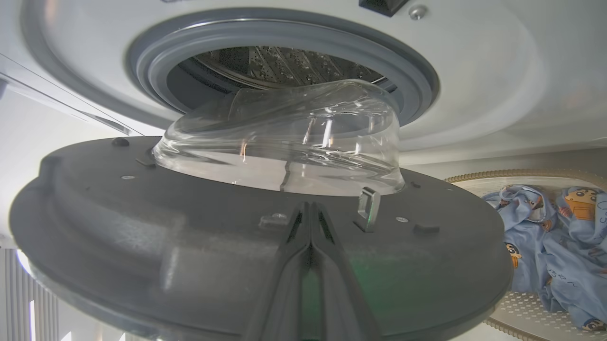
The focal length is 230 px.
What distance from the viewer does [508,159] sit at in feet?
1.25

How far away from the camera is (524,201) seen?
0.38 meters

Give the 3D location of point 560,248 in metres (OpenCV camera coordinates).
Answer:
(0.380, 0.115, 0.321)

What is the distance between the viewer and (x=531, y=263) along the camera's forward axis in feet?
1.19

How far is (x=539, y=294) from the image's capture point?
1.158 ft

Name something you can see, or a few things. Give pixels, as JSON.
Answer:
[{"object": "door", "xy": [142, 228]}]

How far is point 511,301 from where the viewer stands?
0.37 metres

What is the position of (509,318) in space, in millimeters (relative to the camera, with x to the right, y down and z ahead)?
(313, 222, 334)

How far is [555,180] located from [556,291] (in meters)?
0.18

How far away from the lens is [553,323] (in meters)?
0.30

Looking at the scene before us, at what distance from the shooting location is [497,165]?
0.39 metres

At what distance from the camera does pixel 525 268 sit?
37.0 centimetres
